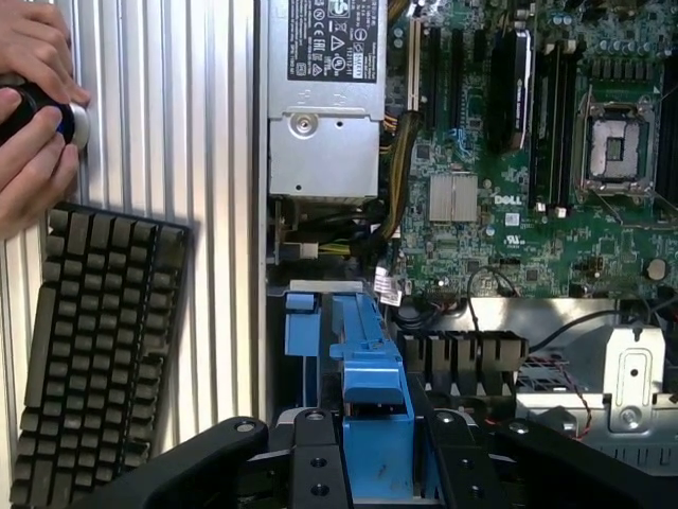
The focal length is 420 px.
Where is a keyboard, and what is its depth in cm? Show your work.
Position in the image: (109, 299)
Edge pixels: (31, 352), (162, 371)
Span in the image = sqrt((162 - 31)^2 + (371 - 352)^2) = 132 px
Real span ≈ 12.0 cm
Depth = focal length * real span / span in the image = 420 * 12.0 / 132 = 38.2 cm
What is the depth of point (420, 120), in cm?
31.1
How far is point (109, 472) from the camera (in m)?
0.39
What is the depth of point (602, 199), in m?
0.36
